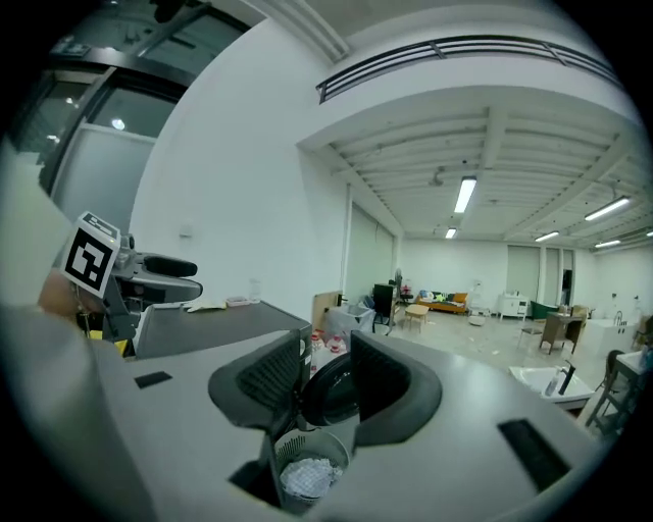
**Okay, the spot at pixel <403, 212> versus the spot at pixel <344, 218>: which one's closer to the camera?**
The spot at pixel <344, 218>, I think.

**depth from camera for the spot at pixel <201, 342>
[feet] No need to be exact.**
Close to 1 ft.

**Which is farther away in this picture, the spot at pixel <206, 167> or the spot at pixel <455, 300>?**
The spot at pixel <455, 300>.

**Depth of the spot at pixel <453, 260> from the viewer? [feet] No need to be exact.**
About 15 ft.

**Is the spot at pixel <444, 194> at less than 5 ft from the camera?**
no

**Give me the direct distance from the spot at pixel <444, 194> to the spot at pixel <403, 212>. [feet] No need to be exact.**
That's roughly 4 ft.

